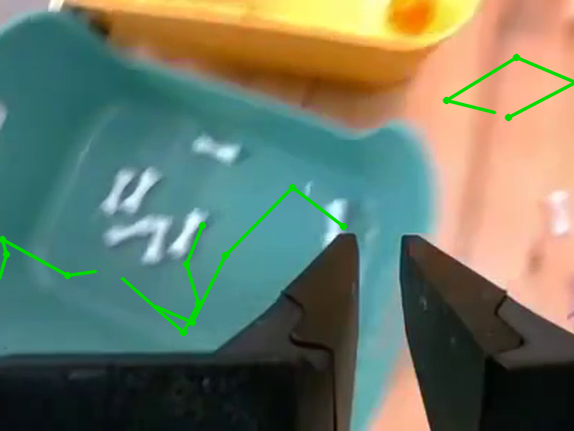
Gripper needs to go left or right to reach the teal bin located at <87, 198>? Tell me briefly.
Left, as far as I can tell.
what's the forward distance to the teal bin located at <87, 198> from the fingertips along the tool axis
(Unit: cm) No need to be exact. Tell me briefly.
The teal bin located at <87, 198>: 14 cm.
